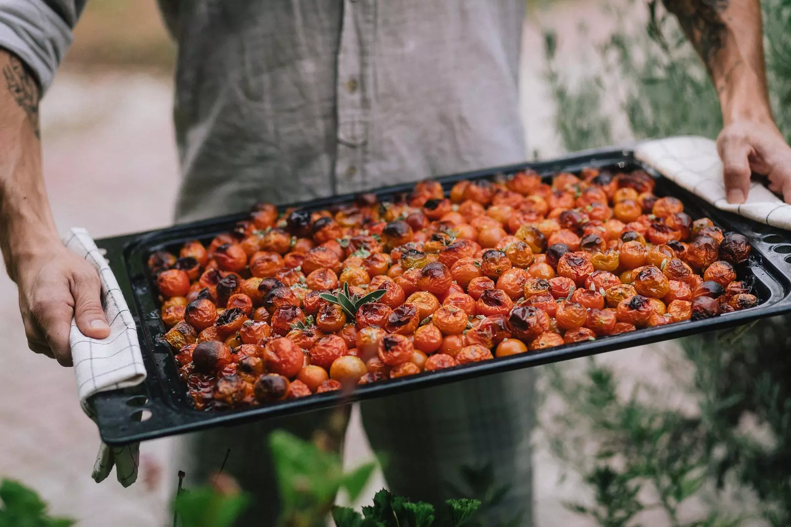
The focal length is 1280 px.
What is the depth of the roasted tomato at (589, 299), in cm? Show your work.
Opposite edges: (574, 291), (604, 304)
Actual size: about 2.1 cm
Apparent size = sqrt((604 - 574)^2 + (304 - 291)^2) = 33 px
Depth = focal length * actual size / apparent size = 1280 * 2.1 / 33 = 81.5 cm
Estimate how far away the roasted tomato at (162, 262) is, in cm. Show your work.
Opposite edges: (149, 267), (174, 255)
Actual size: about 2.0 cm
Apparent size = sqrt((174 - 149)^2 + (267 - 255)^2) = 28 px
Depth = focal length * actual size / apparent size = 1280 * 2.0 / 28 = 91.4 cm
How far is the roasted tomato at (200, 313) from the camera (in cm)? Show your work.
Opposite edges: (199, 298), (199, 332)
Actual size: about 2.2 cm
Apparent size = 332 - 298 = 34 px
Depth = focal length * actual size / apparent size = 1280 * 2.2 / 34 = 82.8 cm
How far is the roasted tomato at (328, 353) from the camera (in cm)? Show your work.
Opposite edges: (311, 363), (343, 338)
Actual size: about 2.5 cm
Apparent size = sqrt((343 - 311)^2 + (363 - 338)^2) = 41 px
Depth = focal length * actual size / apparent size = 1280 * 2.5 / 41 = 78.0 cm
